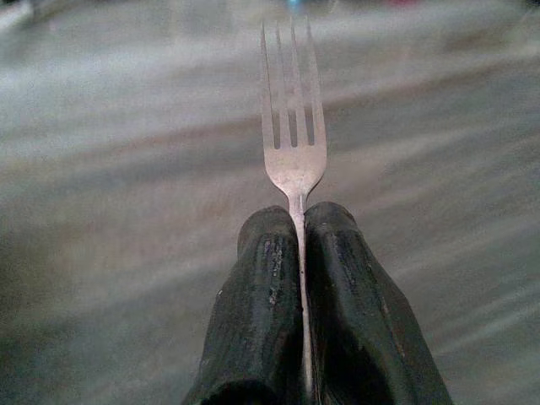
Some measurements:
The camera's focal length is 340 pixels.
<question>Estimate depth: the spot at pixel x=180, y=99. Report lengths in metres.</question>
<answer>0.198 m.</answer>
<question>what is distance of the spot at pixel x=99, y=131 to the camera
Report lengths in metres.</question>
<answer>0.177 m.</answer>
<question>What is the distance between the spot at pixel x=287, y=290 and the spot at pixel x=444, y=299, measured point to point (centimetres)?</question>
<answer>7.0 cm.</answer>
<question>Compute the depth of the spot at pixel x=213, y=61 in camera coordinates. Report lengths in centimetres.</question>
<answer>23.2 cm.</answer>
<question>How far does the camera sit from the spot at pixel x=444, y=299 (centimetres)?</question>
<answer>10.8 cm.</answer>
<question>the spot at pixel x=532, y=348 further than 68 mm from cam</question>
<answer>Yes.</answer>
